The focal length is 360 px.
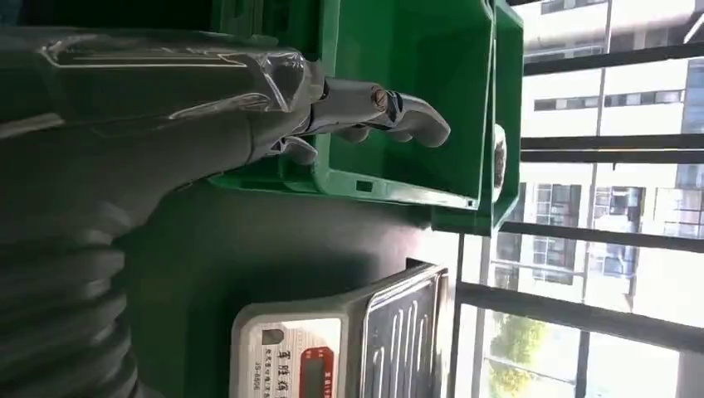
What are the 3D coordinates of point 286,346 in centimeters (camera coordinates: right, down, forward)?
(-5.0, 11.5, 28.5)

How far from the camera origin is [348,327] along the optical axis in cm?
30.6

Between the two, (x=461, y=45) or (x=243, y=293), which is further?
(x=461, y=45)

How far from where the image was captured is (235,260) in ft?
0.98

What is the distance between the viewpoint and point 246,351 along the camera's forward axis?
273mm

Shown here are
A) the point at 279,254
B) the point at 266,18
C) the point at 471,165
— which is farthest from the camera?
the point at 471,165

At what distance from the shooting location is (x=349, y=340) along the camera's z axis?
308 millimetres

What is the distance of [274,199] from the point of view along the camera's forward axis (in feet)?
1.08

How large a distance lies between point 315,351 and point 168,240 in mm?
144

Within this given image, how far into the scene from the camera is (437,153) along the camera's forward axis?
533mm

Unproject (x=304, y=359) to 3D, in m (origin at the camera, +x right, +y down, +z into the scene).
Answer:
(-0.037, 0.129, 0.291)

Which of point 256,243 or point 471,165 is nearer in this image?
point 256,243

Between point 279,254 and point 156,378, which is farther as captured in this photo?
point 279,254

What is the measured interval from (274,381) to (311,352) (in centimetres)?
3.5

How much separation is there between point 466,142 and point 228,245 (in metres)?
0.37

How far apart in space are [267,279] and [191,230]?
0.09 metres

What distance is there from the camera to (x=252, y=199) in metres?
0.31

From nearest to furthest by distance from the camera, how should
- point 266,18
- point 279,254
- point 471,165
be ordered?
point 266,18 → point 279,254 → point 471,165

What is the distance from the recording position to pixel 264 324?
277 mm

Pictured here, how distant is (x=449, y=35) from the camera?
52.2 cm

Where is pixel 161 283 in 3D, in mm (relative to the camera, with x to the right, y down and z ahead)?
(-130, 57, 247)

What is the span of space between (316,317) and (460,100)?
1.241 feet

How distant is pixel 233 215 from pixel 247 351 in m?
0.11
